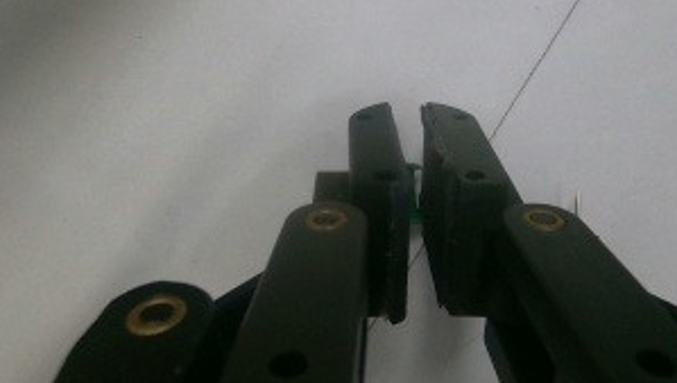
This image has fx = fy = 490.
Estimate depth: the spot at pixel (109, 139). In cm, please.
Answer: 11.4 centimetres.
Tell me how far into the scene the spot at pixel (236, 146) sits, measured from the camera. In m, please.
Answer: It's roughly 0.113 metres from the lens.
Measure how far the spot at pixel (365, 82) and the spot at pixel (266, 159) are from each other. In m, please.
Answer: 0.030 metres
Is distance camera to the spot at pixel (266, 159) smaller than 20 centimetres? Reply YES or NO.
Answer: YES
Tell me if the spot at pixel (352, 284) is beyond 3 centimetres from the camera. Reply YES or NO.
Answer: YES
